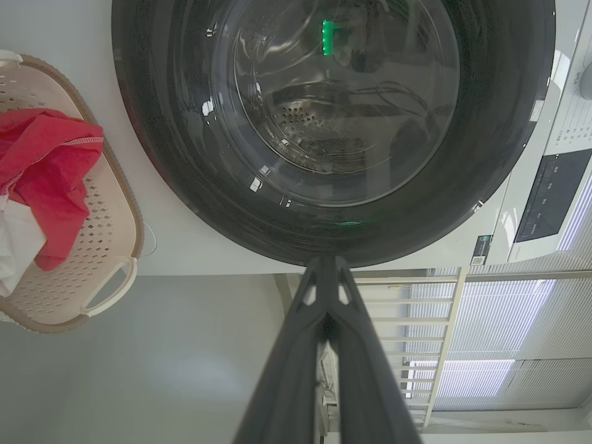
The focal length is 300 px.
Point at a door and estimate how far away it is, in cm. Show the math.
Position in the image: (505, 123)
Endpoints: (135, 133), (531, 133)
Apparent size = 531 − 135 = 396 px
Physical size ≈ 48.7 cm
Distance = focal length × physical size / apparent size = 300 × 48.7 / 396 = 36.9 cm
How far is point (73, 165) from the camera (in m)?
0.346
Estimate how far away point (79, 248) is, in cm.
47.2
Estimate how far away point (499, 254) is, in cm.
52.3
